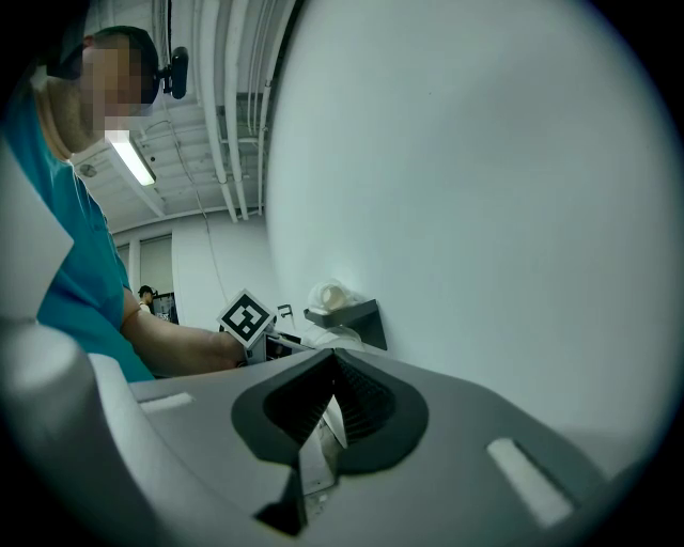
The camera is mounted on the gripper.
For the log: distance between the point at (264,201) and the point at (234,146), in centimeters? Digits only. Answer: 104
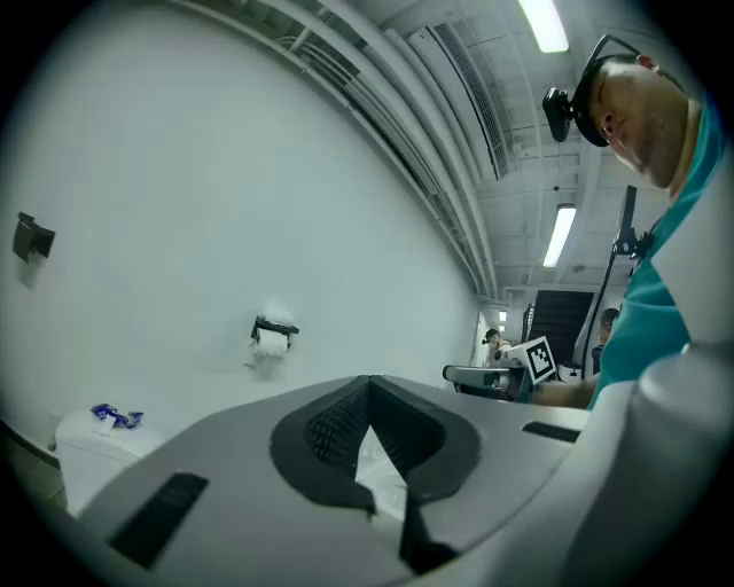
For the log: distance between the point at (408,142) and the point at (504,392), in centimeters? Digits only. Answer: 164
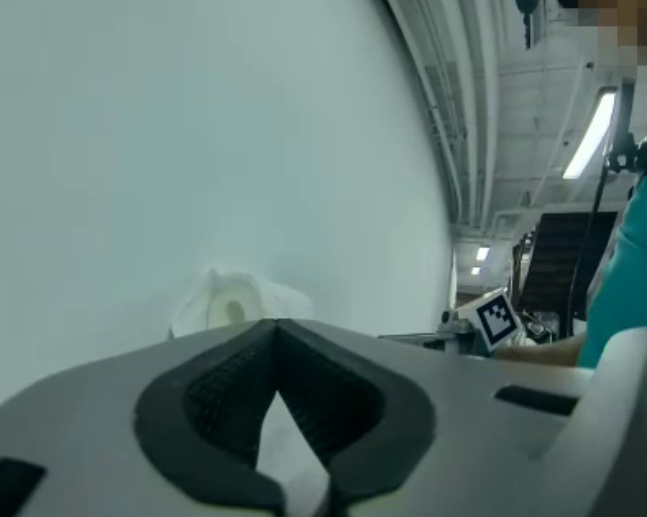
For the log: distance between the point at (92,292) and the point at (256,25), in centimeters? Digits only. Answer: 45
